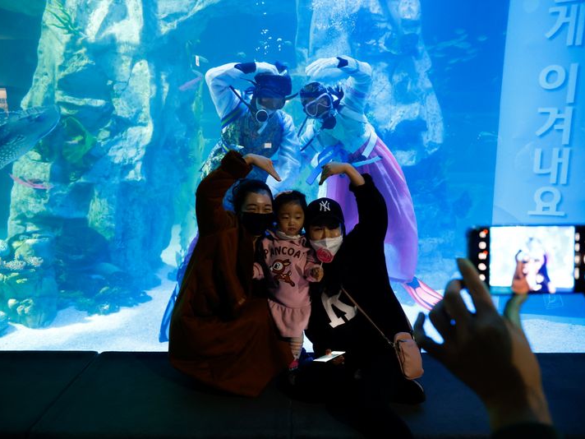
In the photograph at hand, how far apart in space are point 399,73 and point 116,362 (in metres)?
8.91

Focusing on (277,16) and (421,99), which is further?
(277,16)

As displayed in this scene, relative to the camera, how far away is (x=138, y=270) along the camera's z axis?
9.21 meters

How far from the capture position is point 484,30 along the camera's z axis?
504 inches

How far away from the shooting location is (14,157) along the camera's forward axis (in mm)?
6715

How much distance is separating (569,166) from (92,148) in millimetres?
9144

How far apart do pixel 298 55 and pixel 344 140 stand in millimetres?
5459

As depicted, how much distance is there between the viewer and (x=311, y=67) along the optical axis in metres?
4.54

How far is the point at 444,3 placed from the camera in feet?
43.1

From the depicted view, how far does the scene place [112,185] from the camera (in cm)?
840

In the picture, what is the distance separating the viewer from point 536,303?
7.83 meters

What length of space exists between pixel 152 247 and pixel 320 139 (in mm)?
6562

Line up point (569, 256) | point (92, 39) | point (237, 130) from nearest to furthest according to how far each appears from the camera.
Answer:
point (569, 256) < point (237, 130) < point (92, 39)

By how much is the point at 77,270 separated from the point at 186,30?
6358 mm

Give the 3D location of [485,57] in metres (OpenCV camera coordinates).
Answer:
(7.03, -5.89, 13.32)

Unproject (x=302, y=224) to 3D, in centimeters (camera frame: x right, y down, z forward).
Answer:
(5, 2, 190)

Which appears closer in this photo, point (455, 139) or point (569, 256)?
point (569, 256)

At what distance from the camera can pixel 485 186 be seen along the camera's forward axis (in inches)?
549

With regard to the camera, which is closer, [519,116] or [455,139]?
[519,116]

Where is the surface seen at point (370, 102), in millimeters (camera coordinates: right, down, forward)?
(1881, -2805, 8789)

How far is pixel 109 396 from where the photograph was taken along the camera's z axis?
5.47ft

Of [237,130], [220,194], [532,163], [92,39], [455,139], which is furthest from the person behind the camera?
[455,139]

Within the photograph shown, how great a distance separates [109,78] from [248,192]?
814 centimetres
